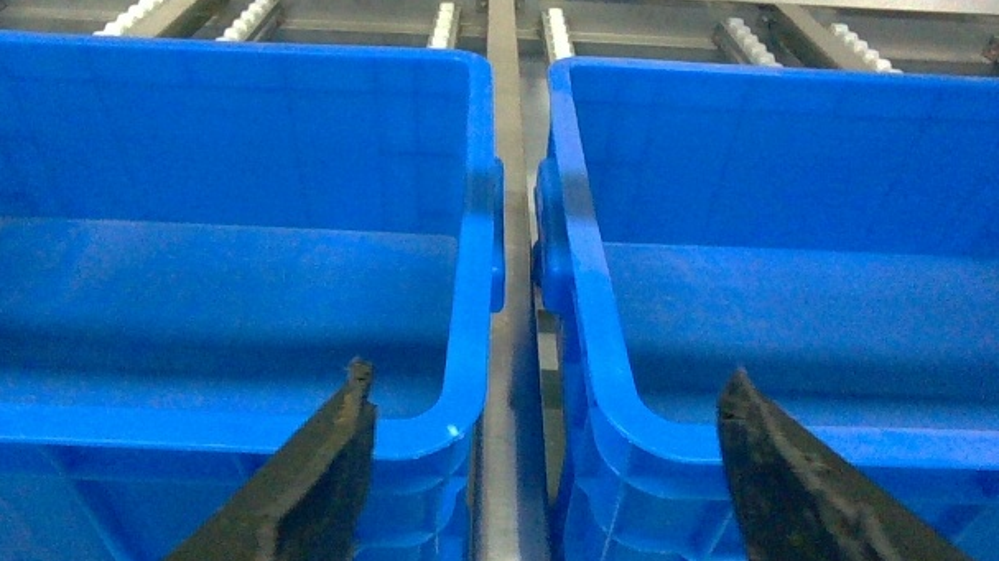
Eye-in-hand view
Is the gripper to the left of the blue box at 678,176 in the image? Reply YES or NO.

YES

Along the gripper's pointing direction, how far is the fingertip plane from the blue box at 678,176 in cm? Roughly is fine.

About 40 cm

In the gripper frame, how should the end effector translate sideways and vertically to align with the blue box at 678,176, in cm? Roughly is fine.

Right 13 cm, down 14 cm

